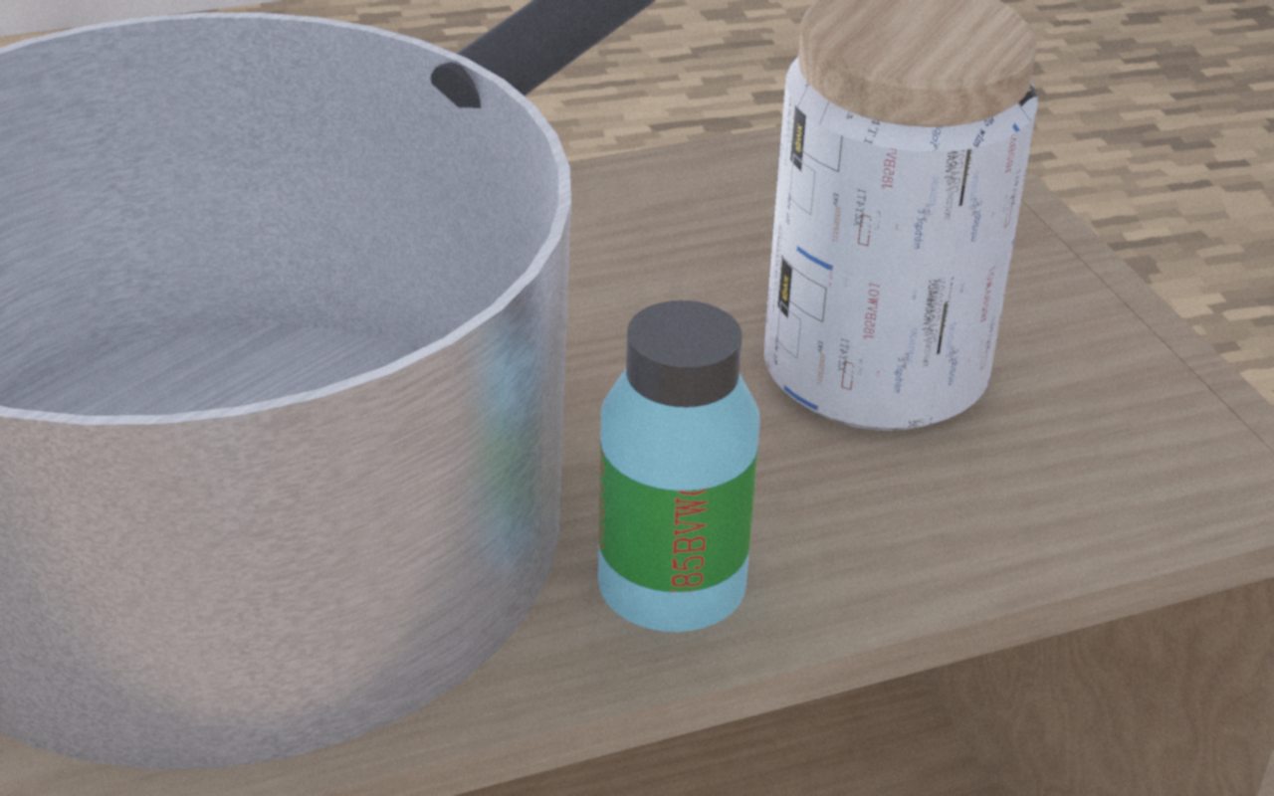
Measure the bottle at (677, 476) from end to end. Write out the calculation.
Physical size ≈ 9.4 cm
Opposite edges: (672, 631), (684, 301)
Apparent size = √((684 - 672)² + (631 - 301)²) = 330 px
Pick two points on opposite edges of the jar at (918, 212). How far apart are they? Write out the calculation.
Physical size ≈ 7.2 cm
Opposite edges: (777, 201), (1016, 221)
Apparent size = √((1016 - 777)² + (221 - 201)²) = 240 px
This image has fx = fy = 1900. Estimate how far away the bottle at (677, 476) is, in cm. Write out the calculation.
Depth = focal length × physical size / apparent size = 1900 × 9.4 / 330 = 54.1 cm
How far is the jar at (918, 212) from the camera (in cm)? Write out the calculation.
Depth = focal length × physical size / apparent size = 1900 × 7.2 / 240 = 57.0 cm
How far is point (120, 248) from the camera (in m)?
0.605
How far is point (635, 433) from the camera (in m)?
0.497
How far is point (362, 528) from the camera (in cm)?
45.5
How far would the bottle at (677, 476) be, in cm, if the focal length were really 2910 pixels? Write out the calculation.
Depth = focal length × physical size / apparent size = 2910 × 9.4 / 330 = 82.9 cm
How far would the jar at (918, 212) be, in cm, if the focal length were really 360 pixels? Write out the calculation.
Depth = focal length × physical size / apparent size = 360 × 7.2 / 240 = 10.8 cm
